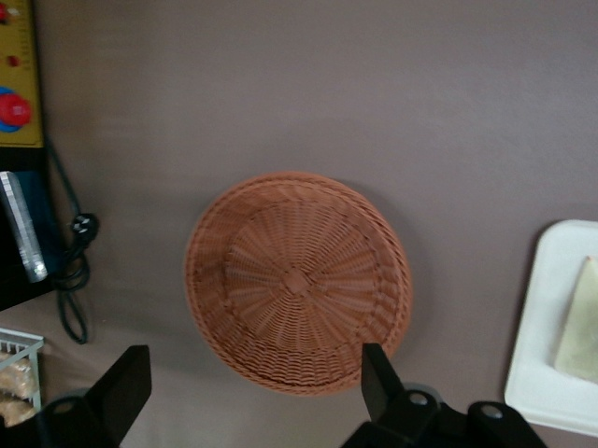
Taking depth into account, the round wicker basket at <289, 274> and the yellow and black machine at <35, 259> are 34 cm apart.
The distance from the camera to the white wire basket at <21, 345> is 62 cm.
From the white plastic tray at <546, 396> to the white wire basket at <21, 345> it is 81 cm.
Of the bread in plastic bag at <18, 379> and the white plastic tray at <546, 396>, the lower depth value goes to the white plastic tray.
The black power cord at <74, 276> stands 3 cm high.
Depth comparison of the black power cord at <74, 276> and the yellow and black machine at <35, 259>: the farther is the black power cord.
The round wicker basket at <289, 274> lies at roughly 50 cm from the camera.
